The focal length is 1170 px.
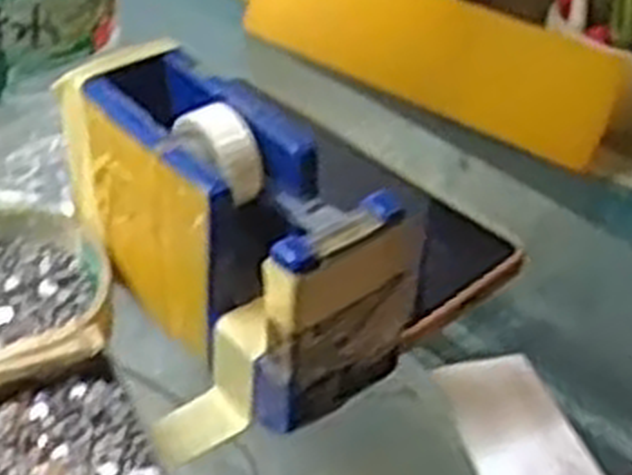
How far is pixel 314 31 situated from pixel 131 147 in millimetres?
201

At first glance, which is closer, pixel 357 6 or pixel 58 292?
pixel 58 292

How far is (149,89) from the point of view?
41.8cm

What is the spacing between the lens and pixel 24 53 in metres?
0.406

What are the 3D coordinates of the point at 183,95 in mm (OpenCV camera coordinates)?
(-48, -52, 421)

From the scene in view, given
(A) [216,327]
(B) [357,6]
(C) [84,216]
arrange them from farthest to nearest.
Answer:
(B) [357,6] → (C) [84,216] → (A) [216,327]

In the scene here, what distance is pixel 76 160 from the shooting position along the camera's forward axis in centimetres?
41.8

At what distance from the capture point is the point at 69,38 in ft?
1.336

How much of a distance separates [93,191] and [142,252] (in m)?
0.031

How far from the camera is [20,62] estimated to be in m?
0.409

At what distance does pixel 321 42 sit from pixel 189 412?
9.07 inches

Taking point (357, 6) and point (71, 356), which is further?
point (357, 6)

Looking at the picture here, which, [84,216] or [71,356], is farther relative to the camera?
[84,216]

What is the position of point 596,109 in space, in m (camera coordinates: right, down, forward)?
(0.116, -0.054, 0.508)

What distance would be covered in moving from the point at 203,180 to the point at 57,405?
9.3 cm

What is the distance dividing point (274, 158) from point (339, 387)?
0.076m

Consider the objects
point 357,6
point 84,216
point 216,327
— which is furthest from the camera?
point 357,6

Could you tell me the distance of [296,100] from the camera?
625mm

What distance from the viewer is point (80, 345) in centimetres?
38.8

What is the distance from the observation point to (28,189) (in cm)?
46.7

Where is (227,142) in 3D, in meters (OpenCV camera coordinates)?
(-0.029, -0.031, 0.382)

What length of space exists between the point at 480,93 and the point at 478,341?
0.186m

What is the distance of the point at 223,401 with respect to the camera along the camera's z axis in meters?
0.395
